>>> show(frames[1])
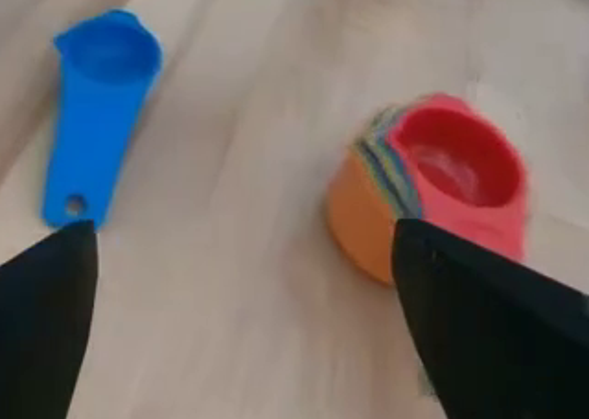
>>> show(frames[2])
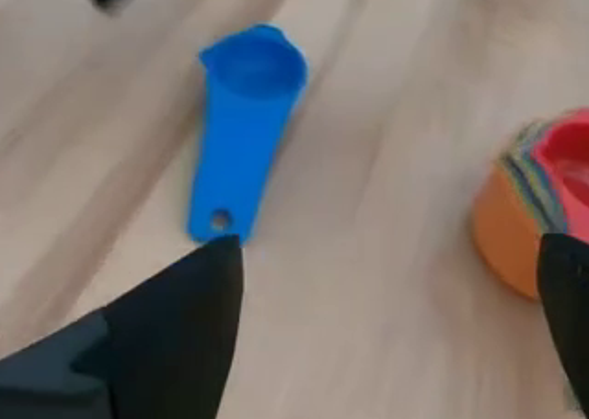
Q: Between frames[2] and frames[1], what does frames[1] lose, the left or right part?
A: left
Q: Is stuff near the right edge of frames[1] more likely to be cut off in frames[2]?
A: yes
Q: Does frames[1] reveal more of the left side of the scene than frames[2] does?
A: no
